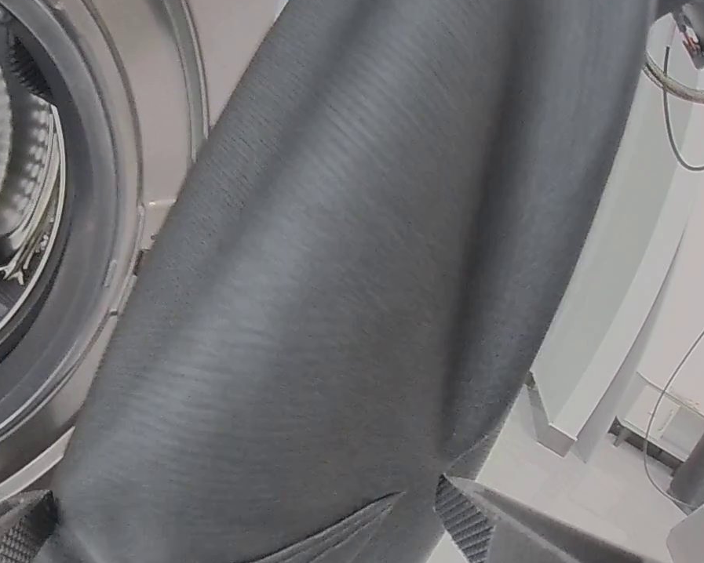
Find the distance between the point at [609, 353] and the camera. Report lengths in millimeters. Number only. 1635
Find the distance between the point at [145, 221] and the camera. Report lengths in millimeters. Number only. 261
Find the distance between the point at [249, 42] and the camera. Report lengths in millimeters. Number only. 264
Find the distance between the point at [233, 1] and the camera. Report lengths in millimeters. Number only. 235
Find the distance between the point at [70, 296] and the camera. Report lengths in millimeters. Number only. 236
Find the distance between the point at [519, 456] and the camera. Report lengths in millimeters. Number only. 1497
